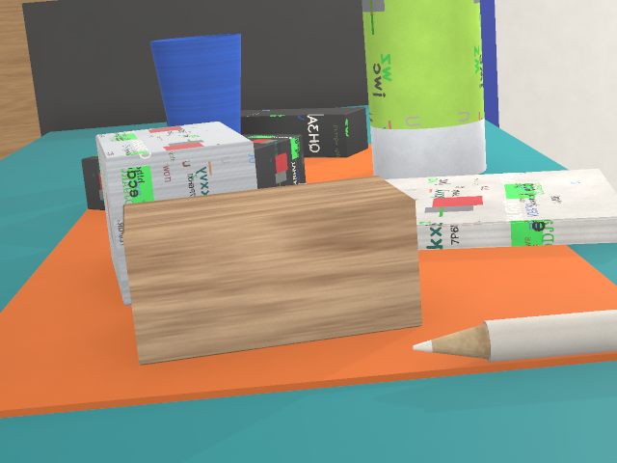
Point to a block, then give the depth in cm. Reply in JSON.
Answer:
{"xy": [271, 267], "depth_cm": 40.3}

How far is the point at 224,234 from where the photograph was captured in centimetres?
39.7

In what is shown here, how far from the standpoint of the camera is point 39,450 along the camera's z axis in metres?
0.34

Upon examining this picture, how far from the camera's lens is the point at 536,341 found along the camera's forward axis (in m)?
0.37

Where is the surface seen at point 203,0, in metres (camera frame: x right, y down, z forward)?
(-0.133, -0.293, 1.245)

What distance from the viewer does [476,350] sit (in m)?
0.37

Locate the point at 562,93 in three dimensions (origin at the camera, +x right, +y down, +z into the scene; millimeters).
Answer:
(864, -471, 3340)

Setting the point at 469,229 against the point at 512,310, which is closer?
the point at 512,310

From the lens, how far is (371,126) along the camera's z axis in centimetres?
75.7

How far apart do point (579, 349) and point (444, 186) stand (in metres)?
0.28

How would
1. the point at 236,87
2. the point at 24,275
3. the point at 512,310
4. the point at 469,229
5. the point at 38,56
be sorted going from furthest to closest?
the point at 38,56 → the point at 236,87 → the point at 24,275 → the point at 469,229 → the point at 512,310

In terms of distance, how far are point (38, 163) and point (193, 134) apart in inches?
20.81

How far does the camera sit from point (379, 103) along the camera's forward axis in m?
0.74

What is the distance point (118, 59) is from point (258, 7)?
0.19 m

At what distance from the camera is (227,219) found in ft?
1.31

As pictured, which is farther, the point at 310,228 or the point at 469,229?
the point at 469,229

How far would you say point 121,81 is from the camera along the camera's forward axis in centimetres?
126.6

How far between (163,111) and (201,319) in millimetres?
906
